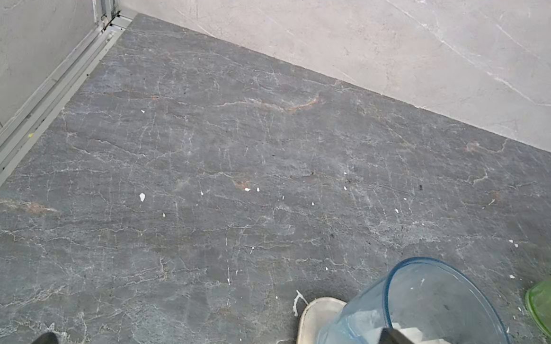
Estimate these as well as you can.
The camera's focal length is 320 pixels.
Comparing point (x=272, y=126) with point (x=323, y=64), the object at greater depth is point (x=323, y=64).
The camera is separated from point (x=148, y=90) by 44.3cm.
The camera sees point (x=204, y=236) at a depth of 35.3cm.
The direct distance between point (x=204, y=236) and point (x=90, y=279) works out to 12.5cm.
